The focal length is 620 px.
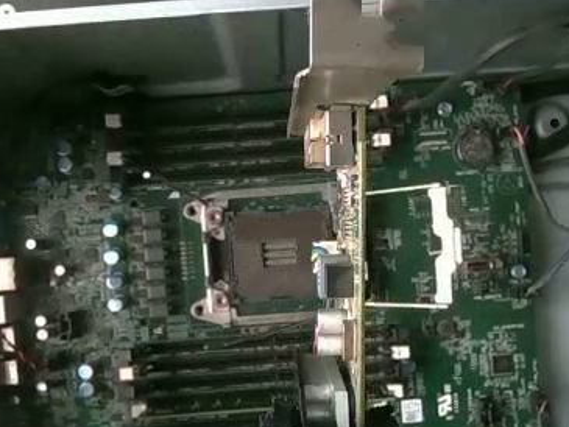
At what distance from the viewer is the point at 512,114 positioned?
1.147ft

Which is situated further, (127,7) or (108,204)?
(108,204)

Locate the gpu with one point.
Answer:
(348, 331)

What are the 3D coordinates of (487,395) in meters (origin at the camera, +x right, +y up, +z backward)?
(0.116, -0.104, -0.343)

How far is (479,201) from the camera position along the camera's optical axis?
0.347 m

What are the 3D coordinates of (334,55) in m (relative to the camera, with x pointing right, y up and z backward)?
(0.010, 0.031, -0.120)

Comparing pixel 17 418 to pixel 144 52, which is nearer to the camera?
pixel 144 52

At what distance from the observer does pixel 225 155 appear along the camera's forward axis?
346 millimetres

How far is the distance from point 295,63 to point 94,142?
0.412ft

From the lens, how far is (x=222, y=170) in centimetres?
34.7

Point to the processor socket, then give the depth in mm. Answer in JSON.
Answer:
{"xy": [259, 261], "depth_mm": 343}

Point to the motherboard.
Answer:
[470, 251]

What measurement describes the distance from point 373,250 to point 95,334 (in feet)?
0.536

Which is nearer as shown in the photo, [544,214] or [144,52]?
[144,52]

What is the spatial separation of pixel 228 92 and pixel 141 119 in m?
0.051

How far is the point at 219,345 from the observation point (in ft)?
1.121

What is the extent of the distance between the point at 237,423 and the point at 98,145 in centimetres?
17.4

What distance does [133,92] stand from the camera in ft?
1.119

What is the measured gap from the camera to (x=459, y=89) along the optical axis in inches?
13.77

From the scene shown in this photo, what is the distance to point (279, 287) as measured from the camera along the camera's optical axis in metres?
0.343
